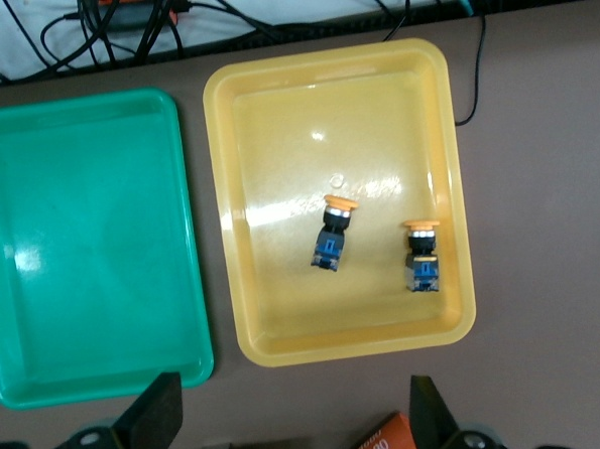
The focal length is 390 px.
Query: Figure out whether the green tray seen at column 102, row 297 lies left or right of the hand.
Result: left
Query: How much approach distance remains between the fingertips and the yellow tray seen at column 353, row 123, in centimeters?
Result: approximately 30.2 cm
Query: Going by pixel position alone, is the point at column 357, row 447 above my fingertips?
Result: no
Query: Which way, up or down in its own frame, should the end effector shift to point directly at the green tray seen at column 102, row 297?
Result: down
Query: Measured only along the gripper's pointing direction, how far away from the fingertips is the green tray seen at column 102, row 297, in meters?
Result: approximately 0.291 m
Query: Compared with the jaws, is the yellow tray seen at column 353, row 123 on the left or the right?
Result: right
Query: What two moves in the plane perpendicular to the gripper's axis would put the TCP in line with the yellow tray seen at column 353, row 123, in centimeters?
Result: right 4.6 cm / up 16.3 cm
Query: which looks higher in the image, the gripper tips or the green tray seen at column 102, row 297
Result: the green tray seen at column 102, row 297
